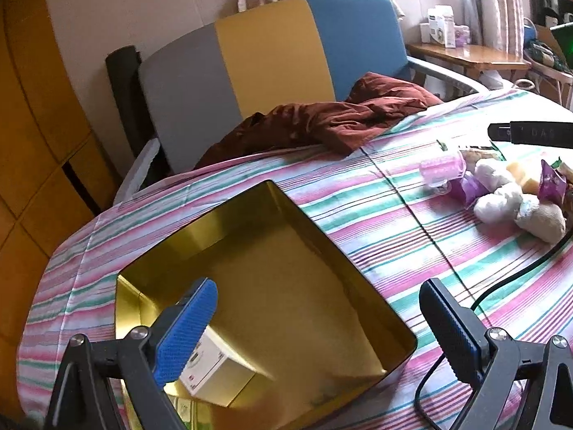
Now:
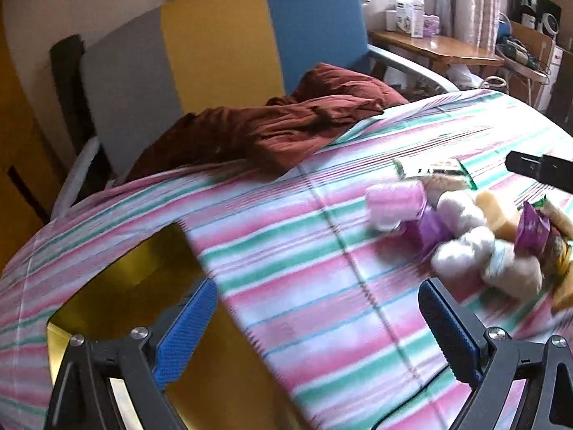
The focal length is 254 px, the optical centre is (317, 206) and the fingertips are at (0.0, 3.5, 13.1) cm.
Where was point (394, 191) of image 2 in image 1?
[440, 159]
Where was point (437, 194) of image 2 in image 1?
[474, 163]
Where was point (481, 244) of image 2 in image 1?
[511, 194]
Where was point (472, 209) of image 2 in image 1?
[502, 171]
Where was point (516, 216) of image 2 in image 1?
[538, 175]
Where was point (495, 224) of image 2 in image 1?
[521, 182]
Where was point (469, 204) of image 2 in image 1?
[499, 168]
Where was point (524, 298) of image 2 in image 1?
[552, 240]
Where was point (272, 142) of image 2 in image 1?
[340, 128]
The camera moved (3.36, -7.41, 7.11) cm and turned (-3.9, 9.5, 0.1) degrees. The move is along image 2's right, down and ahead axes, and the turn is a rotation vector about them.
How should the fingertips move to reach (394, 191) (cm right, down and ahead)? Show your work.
Match in image 1: (440, 159)
Lens distortion: too large to triangulate
Depth by eye ~ 27.1 cm
Right of the camera ~ 8.5 cm
Down from the camera ~ -1.6 cm
From the fingertips = (right, down, depth) - fingertips = (8.5, -1.6, 27.1) - (0.0, 3.5, 13.1) = (8.5, -5.1, 14.0) cm
Between the fingers? no
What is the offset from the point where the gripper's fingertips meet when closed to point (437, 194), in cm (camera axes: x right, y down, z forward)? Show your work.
Match in image 1: (474, 163)
Lens distortion: too large to triangulate
Depth by eye ~ 30.4 cm
Right of the camera ~ 15.6 cm
Down from the camera ~ -1.6 cm
From the fingertips = (right, down, depth) - fingertips = (15.6, -1.6, 30.4) - (0.0, 3.5, 13.1) = (15.6, -5.1, 17.3) cm
Between the fingers? no
